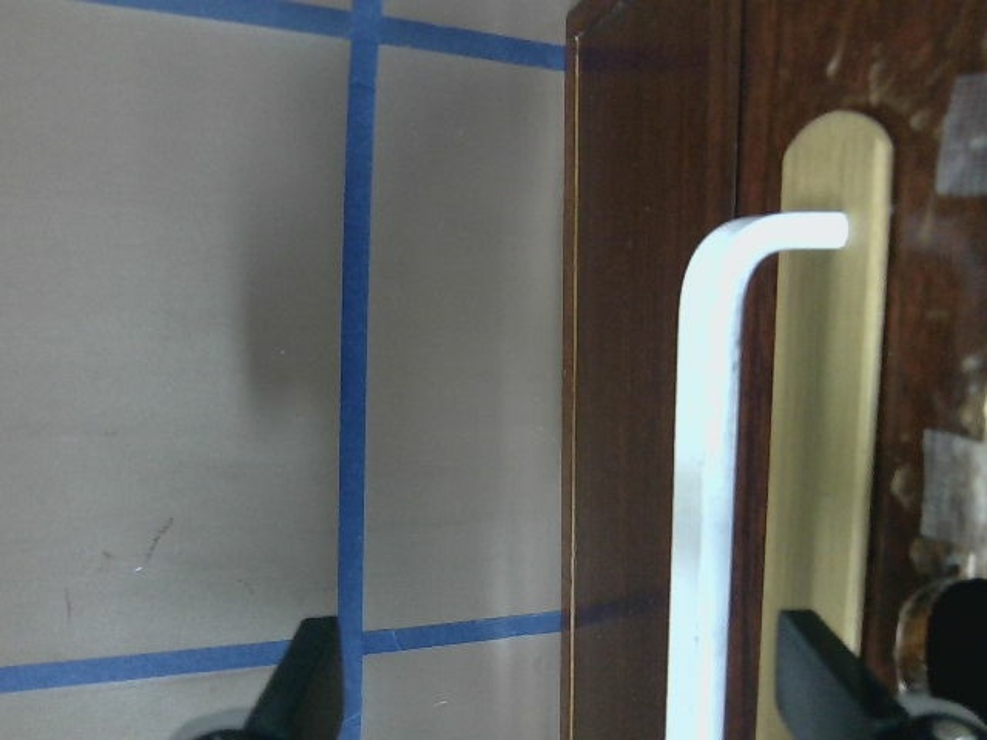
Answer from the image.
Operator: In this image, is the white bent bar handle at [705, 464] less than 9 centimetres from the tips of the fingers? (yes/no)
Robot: Yes.
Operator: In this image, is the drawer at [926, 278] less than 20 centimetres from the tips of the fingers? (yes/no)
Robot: Yes.
